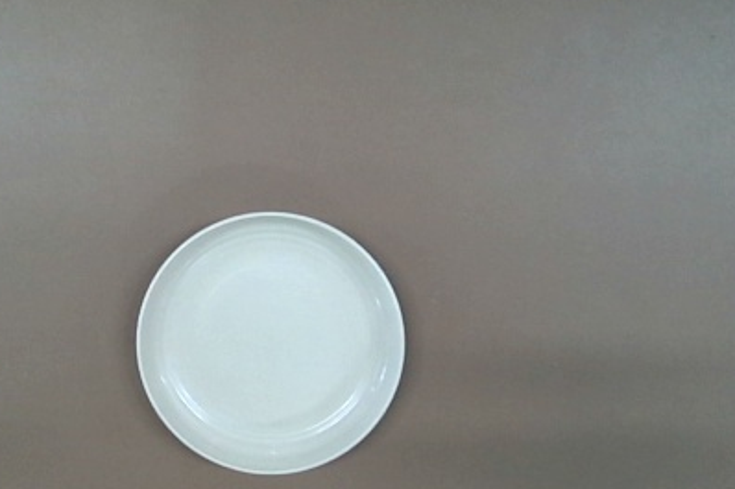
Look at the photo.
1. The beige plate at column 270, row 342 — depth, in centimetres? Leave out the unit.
54.7
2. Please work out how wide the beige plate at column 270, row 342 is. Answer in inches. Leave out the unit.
7.8
